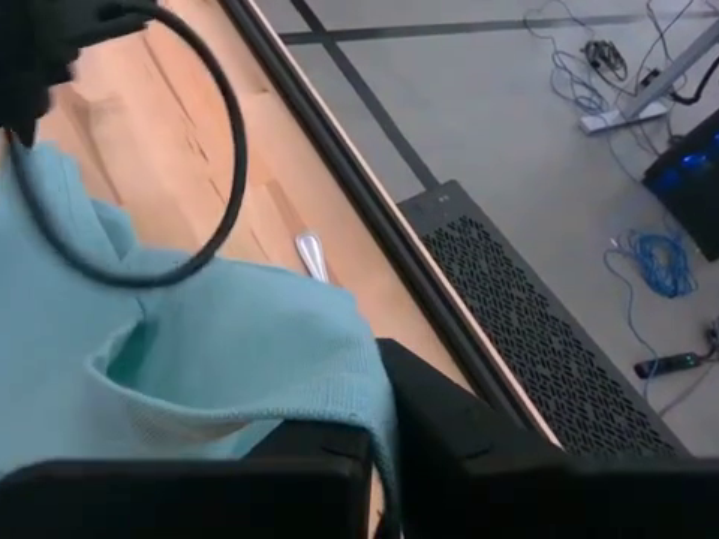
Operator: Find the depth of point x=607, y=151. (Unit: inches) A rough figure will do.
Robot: approximately 87 in
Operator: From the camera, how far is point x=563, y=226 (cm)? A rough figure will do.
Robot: approximately 183 cm
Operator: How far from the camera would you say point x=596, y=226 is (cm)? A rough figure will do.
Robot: approximately 190 cm
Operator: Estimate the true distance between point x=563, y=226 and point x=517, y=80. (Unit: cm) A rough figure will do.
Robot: approximately 84 cm
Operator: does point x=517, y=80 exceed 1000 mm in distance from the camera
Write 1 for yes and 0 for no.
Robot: 1
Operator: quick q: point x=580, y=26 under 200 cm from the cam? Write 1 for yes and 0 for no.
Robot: 0
